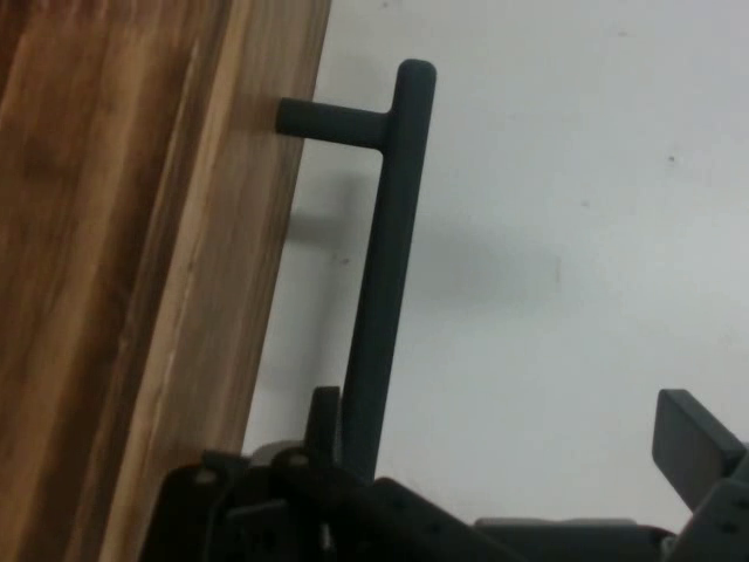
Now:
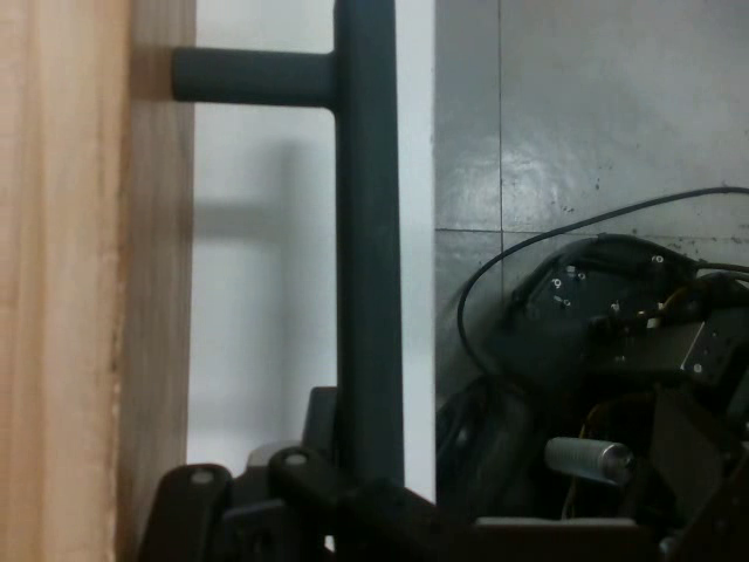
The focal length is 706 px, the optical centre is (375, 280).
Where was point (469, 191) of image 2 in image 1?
out of view
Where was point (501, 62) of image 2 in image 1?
out of view
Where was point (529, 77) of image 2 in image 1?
out of view
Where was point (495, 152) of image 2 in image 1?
out of view
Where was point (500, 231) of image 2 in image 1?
out of view
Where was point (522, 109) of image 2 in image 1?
out of view
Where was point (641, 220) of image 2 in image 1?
out of view
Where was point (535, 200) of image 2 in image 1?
out of view
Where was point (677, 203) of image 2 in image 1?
out of view
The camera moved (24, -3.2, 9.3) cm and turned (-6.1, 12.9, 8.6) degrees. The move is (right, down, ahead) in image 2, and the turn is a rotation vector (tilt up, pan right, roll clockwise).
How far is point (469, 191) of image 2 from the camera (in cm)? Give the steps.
Same point in image 1: out of view, so can't triangulate
Depth by eye ~ 88.9 cm
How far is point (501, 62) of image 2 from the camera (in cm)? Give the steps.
Same point in image 1: out of view, so can't triangulate
Depth by eye ~ 91.6 cm
